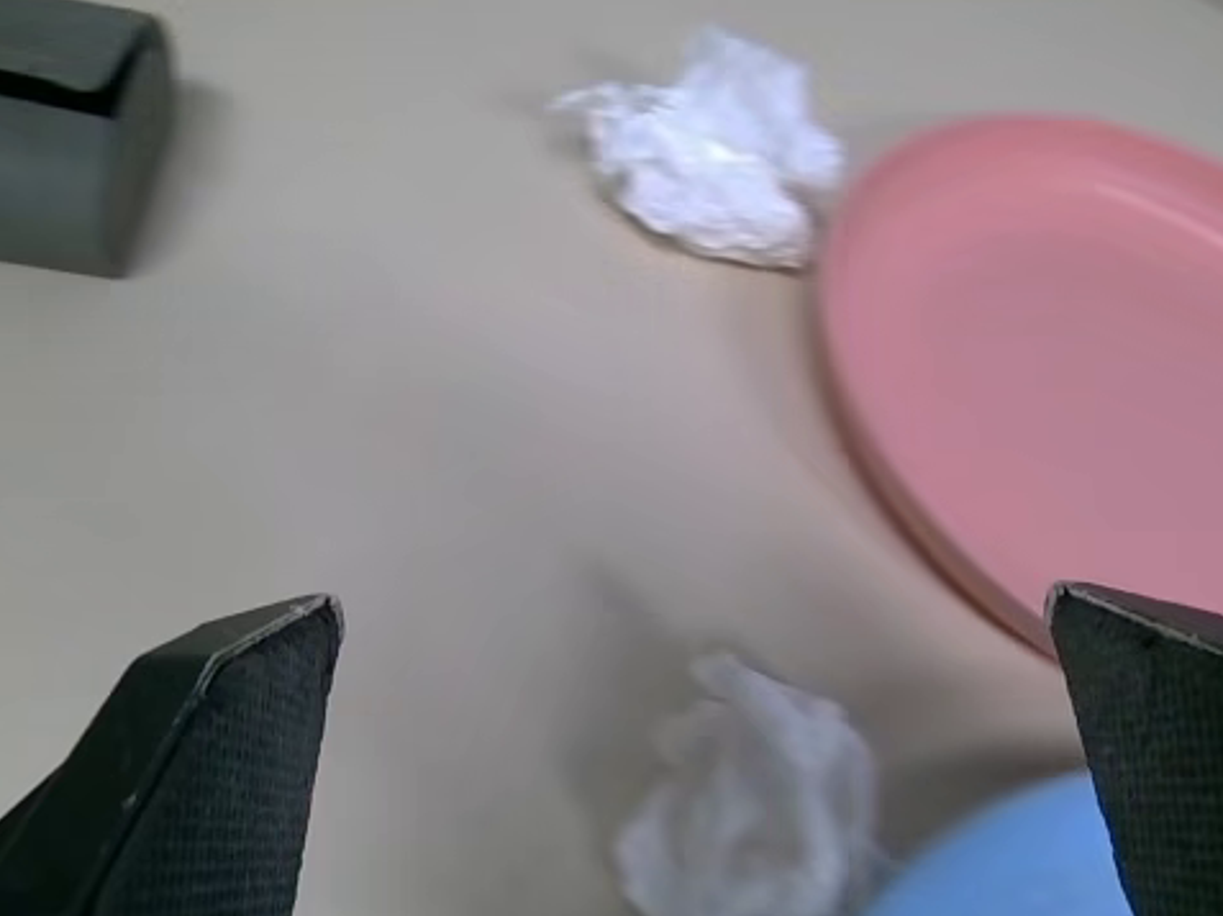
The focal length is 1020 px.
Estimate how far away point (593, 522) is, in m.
0.215
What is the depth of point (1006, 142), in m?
0.281
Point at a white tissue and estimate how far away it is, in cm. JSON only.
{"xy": [714, 160], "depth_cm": 24.6}
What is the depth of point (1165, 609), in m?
0.086
